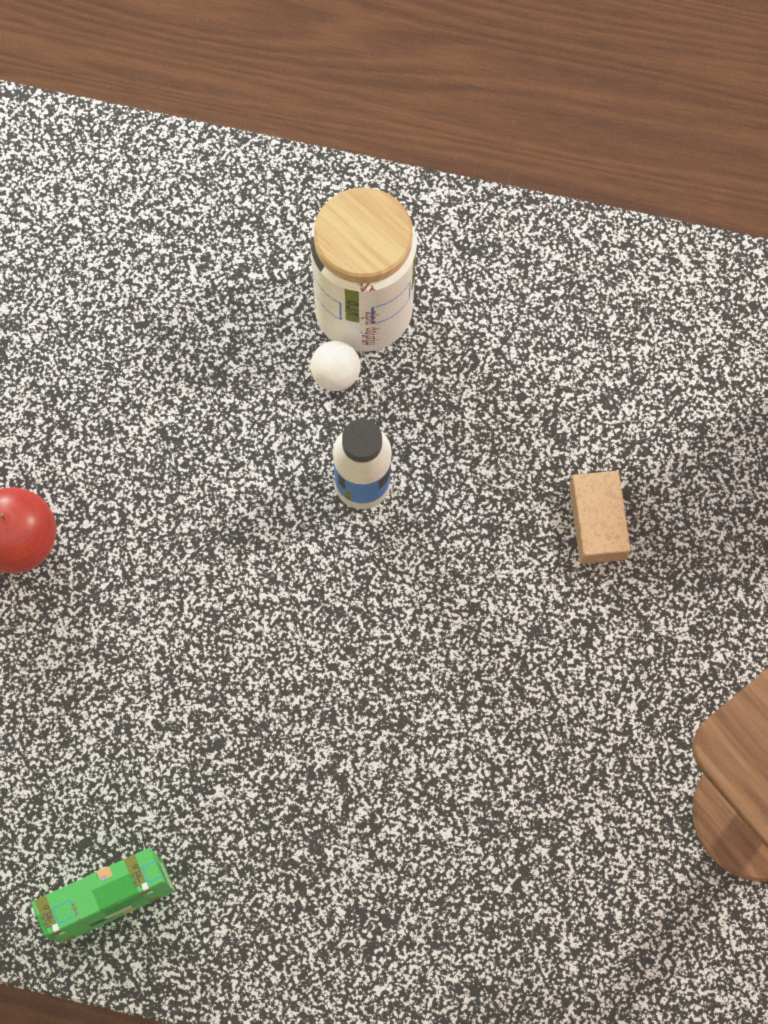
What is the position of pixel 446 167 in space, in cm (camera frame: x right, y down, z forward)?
(8.0, -44.2, 222.1)

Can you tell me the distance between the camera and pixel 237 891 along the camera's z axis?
128.1 cm

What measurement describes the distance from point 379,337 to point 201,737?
0.345 meters

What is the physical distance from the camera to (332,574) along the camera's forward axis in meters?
1.354

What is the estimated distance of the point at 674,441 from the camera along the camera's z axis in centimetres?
139.0

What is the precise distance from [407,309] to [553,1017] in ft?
1.805

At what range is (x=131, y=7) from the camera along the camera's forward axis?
228.8 cm

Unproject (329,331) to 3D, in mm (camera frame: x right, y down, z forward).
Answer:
(-44, -145, 1392)

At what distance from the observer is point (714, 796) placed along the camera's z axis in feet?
4.255

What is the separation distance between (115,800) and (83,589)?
16.7 cm

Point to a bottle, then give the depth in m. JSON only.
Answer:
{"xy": [362, 464], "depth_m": 1.288}

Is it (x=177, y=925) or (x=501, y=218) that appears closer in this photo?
(x=177, y=925)

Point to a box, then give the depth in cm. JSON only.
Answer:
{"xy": [599, 517], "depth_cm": 134.3}

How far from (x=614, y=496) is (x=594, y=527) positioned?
3.0 cm

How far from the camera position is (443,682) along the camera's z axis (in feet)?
4.360

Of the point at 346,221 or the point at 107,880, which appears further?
the point at 346,221

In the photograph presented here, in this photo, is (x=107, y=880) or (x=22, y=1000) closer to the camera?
(x=107, y=880)

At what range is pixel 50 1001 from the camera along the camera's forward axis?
6.264 feet

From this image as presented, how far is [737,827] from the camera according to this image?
1.290 meters
